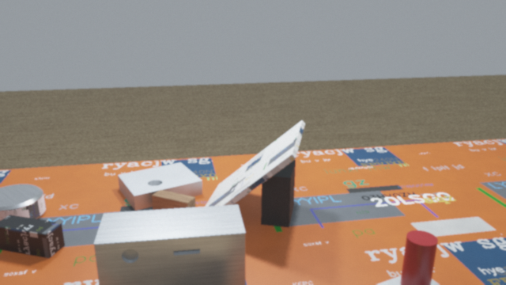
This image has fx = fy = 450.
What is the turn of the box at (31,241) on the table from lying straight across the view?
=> 15 deg
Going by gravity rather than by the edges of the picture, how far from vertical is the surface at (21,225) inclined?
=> 90 deg
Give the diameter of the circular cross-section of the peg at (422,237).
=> 33 mm
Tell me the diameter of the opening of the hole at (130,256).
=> 15 mm
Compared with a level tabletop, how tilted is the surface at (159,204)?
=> 90 deg
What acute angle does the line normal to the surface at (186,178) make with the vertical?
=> 0 deg
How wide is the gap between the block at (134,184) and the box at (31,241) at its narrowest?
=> 122 mm
